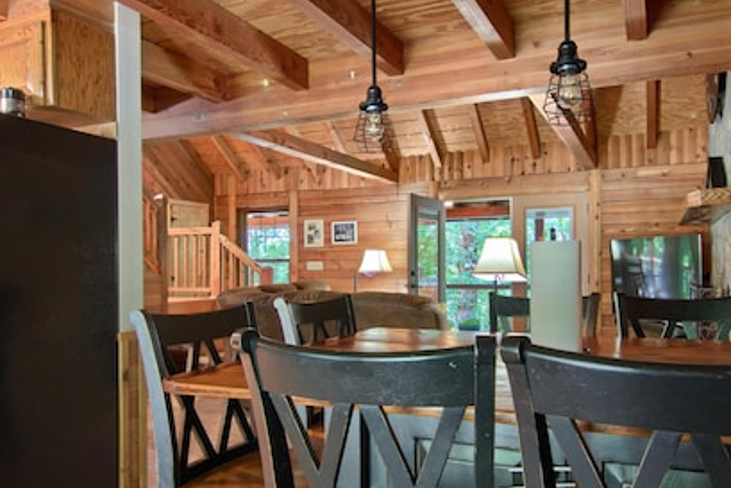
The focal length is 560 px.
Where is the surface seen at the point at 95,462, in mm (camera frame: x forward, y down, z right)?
(2495, 934, -1140)

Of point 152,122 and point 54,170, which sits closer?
point 54,170

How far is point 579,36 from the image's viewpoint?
120 inches

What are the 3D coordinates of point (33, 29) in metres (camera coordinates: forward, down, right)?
(2.70, -0.96, -1.47)

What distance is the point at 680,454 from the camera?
1.13 m

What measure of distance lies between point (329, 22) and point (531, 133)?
4.11 m

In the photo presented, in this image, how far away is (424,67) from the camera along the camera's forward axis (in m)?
3.53

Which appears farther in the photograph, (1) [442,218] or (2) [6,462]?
(1) [442,218]

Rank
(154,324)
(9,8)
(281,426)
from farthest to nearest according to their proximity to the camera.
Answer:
1. (9,8)
2. (154,324)
3. (281,426)

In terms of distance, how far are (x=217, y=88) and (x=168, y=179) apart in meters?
4.27

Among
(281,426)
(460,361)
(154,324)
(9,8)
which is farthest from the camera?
(9,8)

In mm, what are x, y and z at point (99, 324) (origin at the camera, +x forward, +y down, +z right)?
(2534, 350, -1135)

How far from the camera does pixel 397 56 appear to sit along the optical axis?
3.51 m

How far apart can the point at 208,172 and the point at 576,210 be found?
5.42 m

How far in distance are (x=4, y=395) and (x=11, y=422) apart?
11 cm

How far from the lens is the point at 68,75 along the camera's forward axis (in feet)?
8.74

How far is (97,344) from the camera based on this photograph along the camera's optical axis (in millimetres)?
2526

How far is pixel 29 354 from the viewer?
2.26m

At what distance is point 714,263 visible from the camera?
4.65 metres

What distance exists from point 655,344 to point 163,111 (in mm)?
4203

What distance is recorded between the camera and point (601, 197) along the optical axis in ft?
20.4

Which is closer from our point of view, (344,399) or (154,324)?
(344,399)

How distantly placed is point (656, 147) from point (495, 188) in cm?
191
